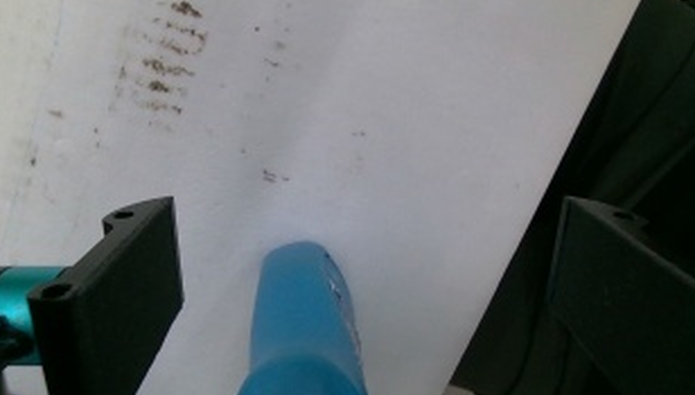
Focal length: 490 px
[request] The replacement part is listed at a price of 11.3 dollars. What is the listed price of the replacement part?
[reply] The listed price of the replacement part is 11.3 dollars.
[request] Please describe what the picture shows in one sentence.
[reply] The picture shows a smooth, rounded blue object between two black gripper jaws, above a white surface with brown smudges, with a dark area to the right.
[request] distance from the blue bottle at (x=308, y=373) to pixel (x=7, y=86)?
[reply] approx 24.1 centimeters
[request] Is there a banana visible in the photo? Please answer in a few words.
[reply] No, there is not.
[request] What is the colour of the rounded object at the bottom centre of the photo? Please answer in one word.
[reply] Blue
